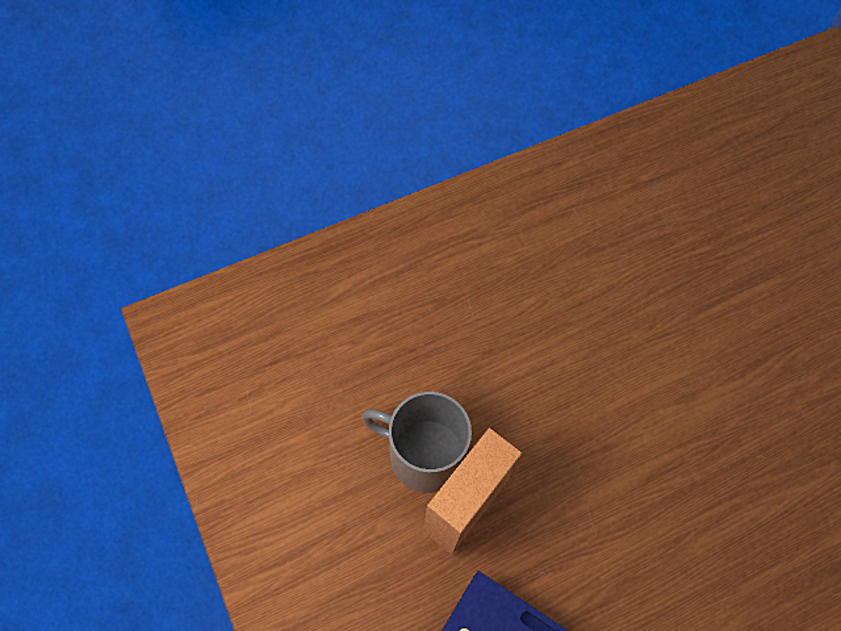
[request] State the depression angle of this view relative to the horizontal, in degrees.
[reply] 65°
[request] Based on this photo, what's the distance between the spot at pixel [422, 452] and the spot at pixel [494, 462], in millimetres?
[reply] 168 millimeters
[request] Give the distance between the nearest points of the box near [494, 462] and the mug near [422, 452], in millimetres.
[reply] 7 millimeters
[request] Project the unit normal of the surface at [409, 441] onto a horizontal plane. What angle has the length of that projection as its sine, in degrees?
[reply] 0°
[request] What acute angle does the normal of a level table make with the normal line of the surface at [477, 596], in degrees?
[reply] 0°
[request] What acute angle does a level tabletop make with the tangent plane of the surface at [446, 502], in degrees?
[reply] 0°
